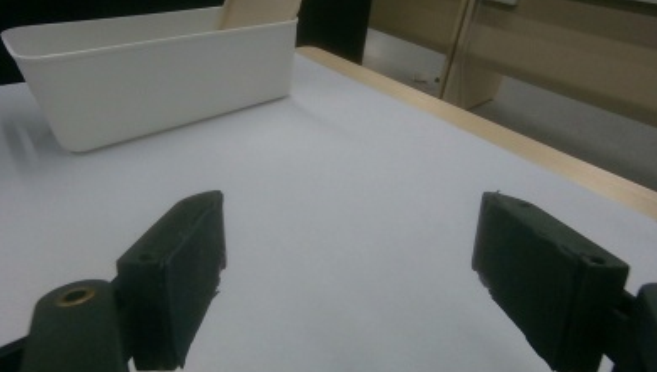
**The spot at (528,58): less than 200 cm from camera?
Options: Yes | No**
Yes

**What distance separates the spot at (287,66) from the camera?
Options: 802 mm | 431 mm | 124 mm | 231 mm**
431 mm

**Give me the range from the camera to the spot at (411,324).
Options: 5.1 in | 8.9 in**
8.9 in

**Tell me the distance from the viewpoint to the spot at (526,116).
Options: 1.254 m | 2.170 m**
2.170 m

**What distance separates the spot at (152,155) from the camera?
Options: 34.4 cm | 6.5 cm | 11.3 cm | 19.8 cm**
34.4 cm

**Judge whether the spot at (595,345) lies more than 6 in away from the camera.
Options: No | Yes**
No

